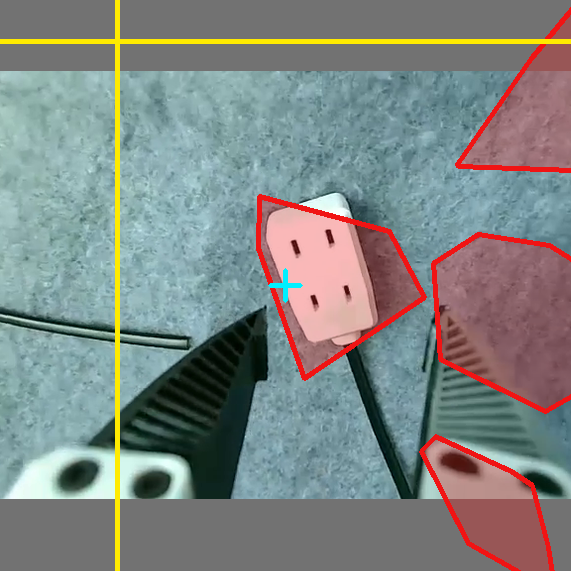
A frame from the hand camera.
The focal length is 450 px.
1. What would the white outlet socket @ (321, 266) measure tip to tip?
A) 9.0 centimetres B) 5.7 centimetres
B) 5.7 centimetres
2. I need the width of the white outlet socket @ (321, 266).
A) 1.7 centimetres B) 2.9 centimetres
B) 2.9 centimetres
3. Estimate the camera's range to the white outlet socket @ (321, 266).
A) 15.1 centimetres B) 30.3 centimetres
A) 15.1 centimetres
